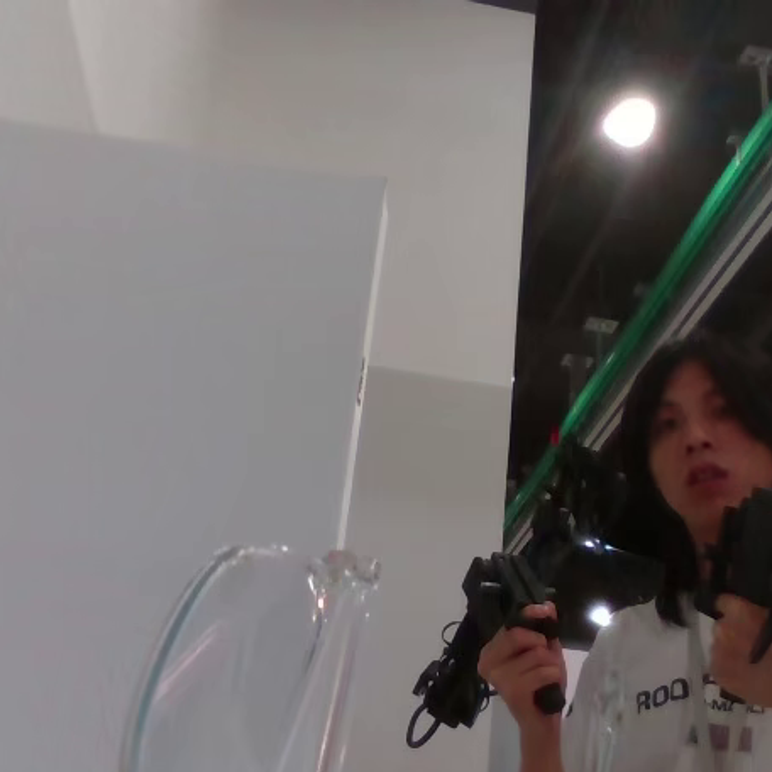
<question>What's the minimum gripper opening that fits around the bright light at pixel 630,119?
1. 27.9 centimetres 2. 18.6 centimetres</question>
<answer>2.</answer>
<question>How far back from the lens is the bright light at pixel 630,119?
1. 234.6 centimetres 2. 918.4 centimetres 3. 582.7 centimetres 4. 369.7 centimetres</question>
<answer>4.</answer>
